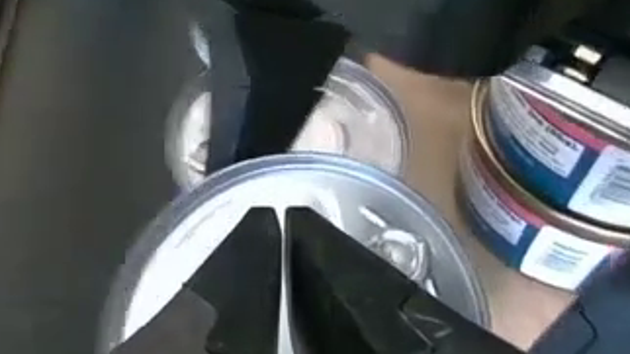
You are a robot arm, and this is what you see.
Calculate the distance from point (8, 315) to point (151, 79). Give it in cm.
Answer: 14.6 cm.
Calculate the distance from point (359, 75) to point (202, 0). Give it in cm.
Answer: 10.6 cm.
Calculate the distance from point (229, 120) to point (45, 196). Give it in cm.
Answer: 17.2 cm.
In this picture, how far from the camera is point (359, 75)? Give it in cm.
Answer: 24.5 cm.
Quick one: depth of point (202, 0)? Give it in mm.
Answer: 149 mm.
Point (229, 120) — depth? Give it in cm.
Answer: 16.5 cm.
